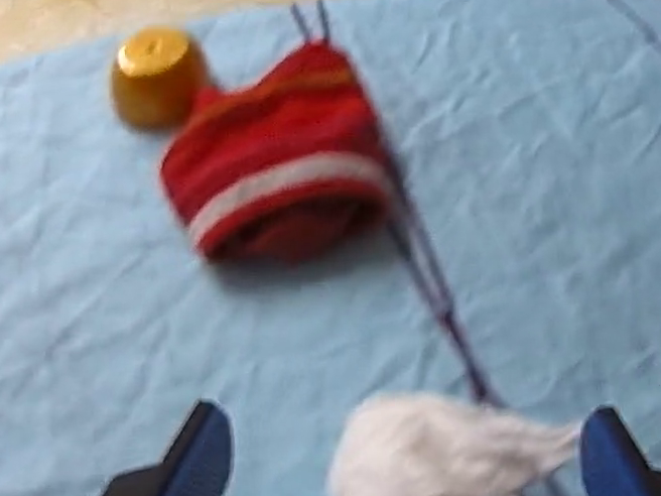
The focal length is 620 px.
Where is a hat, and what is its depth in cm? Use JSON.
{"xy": [280, 166], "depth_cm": 17.8}
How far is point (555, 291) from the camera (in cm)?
19.5
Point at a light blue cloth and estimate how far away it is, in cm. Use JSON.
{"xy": [44, 326], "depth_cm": 16.6}
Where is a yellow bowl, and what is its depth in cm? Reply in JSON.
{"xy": [156, 76], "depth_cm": 20.2}
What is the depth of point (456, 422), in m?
0.134
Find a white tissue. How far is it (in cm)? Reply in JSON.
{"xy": [425, 476], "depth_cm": 12.4}
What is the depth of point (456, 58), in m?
0.254
